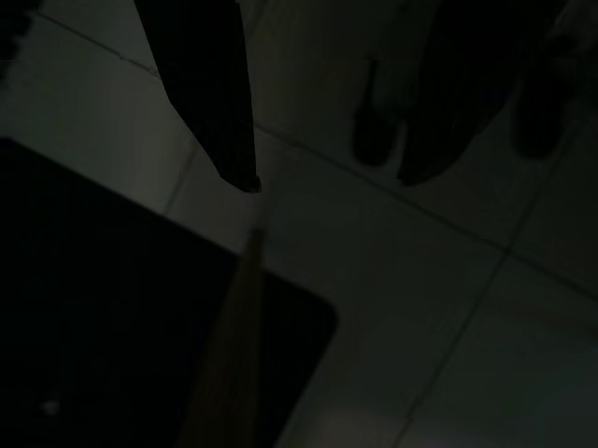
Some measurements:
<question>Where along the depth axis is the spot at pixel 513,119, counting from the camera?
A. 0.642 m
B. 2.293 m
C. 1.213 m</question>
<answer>A. 0.642 m</answer>
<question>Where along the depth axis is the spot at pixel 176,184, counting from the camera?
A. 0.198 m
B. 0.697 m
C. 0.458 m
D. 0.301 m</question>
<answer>B. 0.697 m</answer>
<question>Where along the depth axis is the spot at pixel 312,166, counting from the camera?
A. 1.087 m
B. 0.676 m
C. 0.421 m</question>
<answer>B. 0.676 m</answer>
